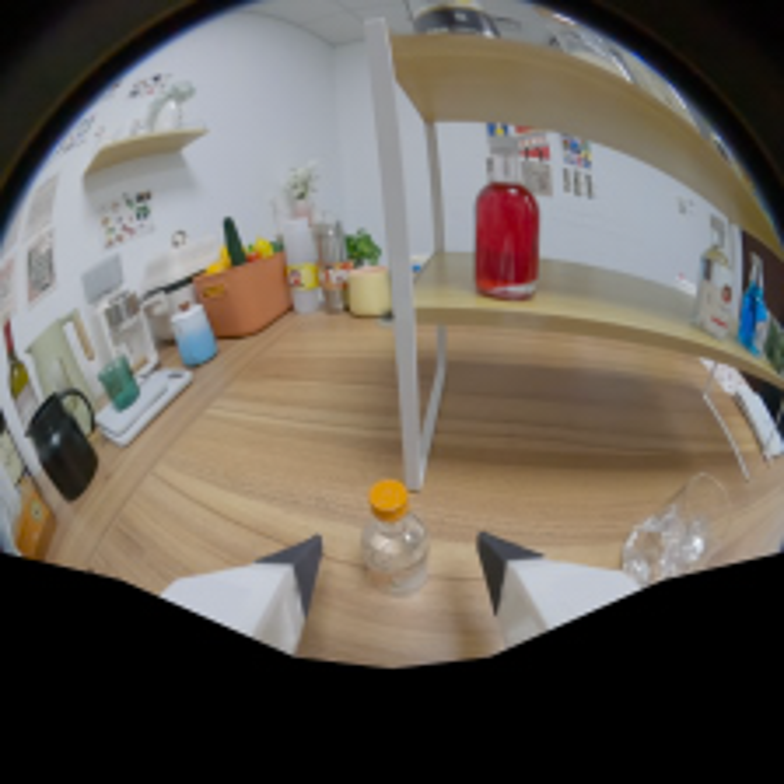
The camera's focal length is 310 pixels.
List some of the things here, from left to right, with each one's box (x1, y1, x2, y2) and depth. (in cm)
1. blue and white canister: [172, 304, 217, 368], 46.0 cm
2. orange basket: [192, 252, 290, 336], 53.6 cm
3. potted green plant: [346, 228, 382, 270], 122.6 cm
4. clear bottle with orange cap: [360, 480, 430, 595], 14.3 cm
5. red liquid bottle: [476, 154, 539, 301], 13.1 cm

